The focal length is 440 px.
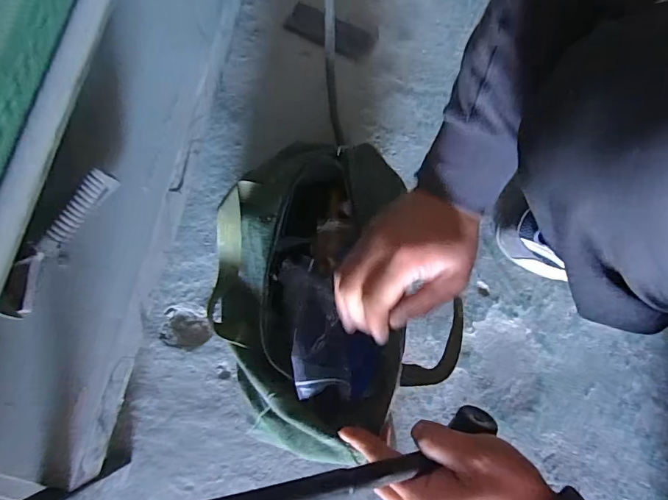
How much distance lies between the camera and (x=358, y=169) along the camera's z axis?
0.504 m

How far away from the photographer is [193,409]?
52.6cm

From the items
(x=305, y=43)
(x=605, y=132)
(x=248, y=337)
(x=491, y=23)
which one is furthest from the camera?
(x=305, y=43)

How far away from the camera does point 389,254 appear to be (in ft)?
1.099

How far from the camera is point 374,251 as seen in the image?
0.340 metres

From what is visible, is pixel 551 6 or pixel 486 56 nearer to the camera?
pixel 551 6

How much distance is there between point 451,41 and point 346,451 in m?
0.560

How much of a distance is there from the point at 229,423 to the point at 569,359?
0.419 m

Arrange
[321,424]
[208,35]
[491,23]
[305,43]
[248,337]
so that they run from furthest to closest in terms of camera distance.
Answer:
1. [305,43]
2. [208,35]
3. [248,337]
4. [321,424]
5. [491,23]

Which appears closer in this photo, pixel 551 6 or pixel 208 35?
pixel 551 6

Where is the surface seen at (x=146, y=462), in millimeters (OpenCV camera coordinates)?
(-217, 246, 510)

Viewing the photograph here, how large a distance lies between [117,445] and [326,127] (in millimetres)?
463

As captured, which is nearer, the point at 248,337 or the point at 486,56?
the point at 486,56

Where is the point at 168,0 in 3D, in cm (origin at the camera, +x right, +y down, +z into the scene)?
(-18.2, -27.5, 48.5)

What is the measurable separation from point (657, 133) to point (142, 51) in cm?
48.1

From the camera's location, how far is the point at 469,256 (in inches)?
13.46

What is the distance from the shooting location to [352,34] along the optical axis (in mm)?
621

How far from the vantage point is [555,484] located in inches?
20.18

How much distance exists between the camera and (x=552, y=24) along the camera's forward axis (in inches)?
10.99

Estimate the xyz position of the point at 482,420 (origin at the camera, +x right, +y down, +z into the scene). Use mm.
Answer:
(114, 131, 337)

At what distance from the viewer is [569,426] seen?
525 mm

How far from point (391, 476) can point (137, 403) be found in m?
0.358

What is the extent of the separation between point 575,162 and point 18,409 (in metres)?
0.476
